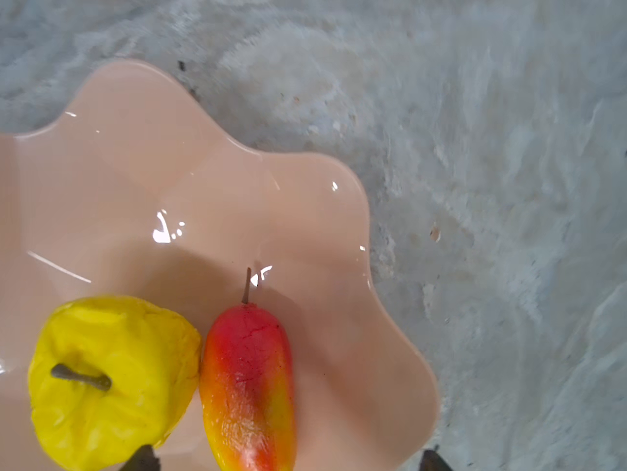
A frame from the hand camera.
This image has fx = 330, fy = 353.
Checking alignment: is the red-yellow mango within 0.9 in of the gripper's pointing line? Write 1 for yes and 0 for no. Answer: 0
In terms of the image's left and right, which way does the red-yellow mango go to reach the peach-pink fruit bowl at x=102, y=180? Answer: Left
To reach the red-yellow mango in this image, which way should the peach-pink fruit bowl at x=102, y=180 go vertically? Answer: Down
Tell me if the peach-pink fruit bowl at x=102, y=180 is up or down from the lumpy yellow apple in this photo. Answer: Up
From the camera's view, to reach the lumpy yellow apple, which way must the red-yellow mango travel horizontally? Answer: Left
